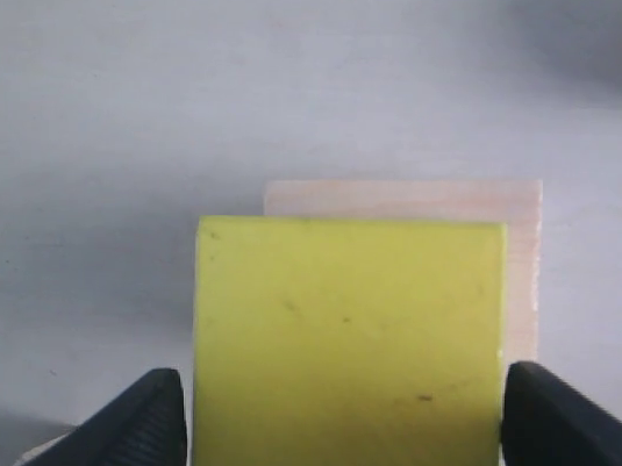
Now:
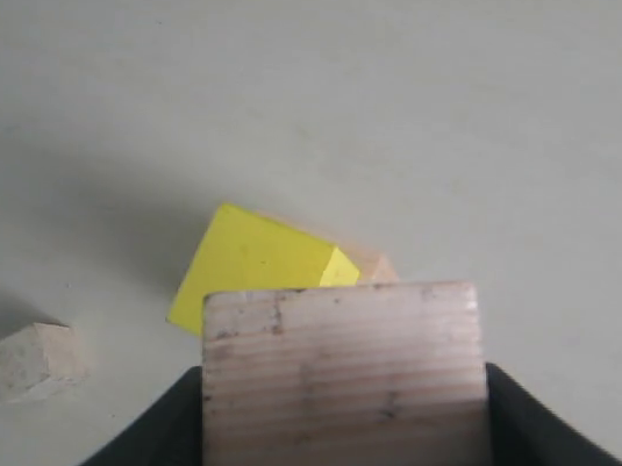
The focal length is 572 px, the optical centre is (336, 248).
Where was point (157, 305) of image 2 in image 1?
[183, 356]
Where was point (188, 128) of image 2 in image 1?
[117, 86]
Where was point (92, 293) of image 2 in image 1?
[91, 369]
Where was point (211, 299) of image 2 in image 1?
moved
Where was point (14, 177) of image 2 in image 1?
out of view
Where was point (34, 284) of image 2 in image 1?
[12, 382]
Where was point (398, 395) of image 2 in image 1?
moved
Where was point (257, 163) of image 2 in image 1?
[237, 98]
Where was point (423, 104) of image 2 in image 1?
out of view
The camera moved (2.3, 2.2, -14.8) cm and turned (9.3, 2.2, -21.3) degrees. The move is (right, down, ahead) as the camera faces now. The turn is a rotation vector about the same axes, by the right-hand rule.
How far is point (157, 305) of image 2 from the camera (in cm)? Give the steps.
Same point in image 1: (183, 356)
Lens distortion: small
Without the rotation = (183, 356) rotated by (-9.3, -2.2, 21.3) degrees = (106, 384)
Parallax in y = 384 - 305 = 79 px
Pixels from centre = 384 - 248 = 136 px
Depth = (focal length × move down - pixels from centre × move ahead) / parallax = (572 × 2.2 - 136 × (-14.8)) / 79 = (1258.4 - (-2012.8)) / 79 = 3271.2 / 79 = 41.4 cm
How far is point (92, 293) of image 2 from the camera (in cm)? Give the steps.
Same point in image 1: (91, 369)
Lens distortion: small
Without the rotation = (91, 369) rotated by (-9.3, -2.2, 21.3) degrees = (9, 362)
Parallax in x = 9 - 92 = -83 px
Pixels from centre = 9 - 336 = -327 px
Depth = (focal length × move right - pixels from centre × move ahead) / parallax = (572 × 2.3 - (-327) × (-14.8)) / (-83) = (1315.6 - 4839.6) / (-83) = -3524 / (-83) = 42.5 cm
